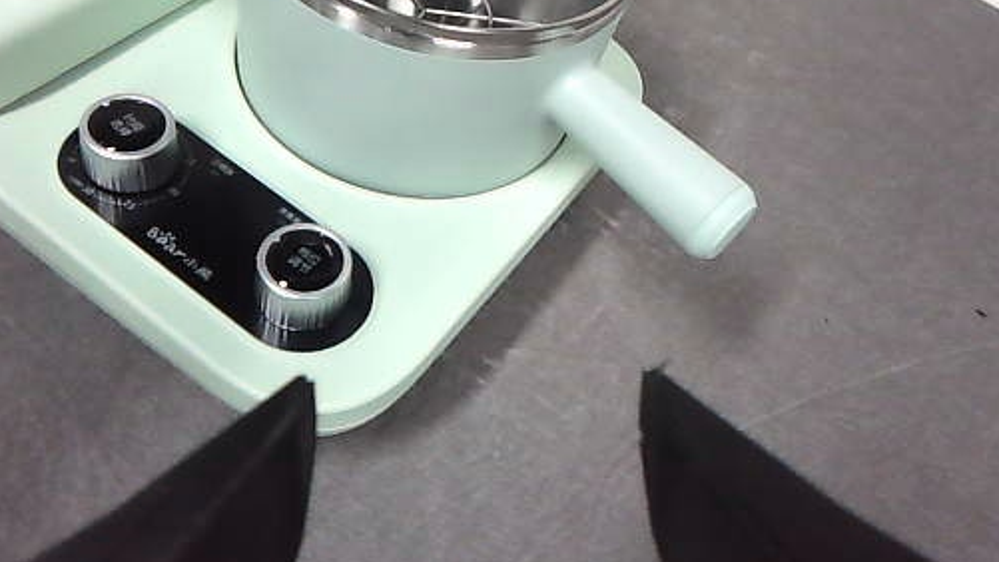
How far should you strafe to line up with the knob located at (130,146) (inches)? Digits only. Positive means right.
-4.9
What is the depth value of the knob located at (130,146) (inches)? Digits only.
12.8
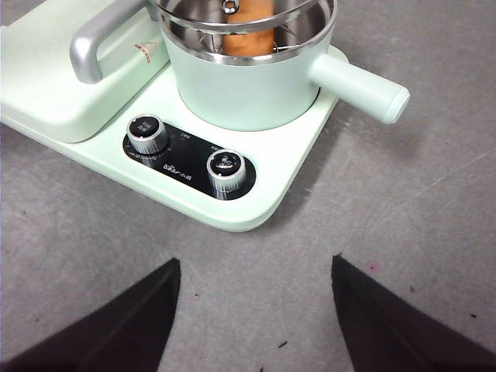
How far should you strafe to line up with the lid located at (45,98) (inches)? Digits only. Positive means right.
-7.5
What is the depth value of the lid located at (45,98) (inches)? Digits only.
12.7
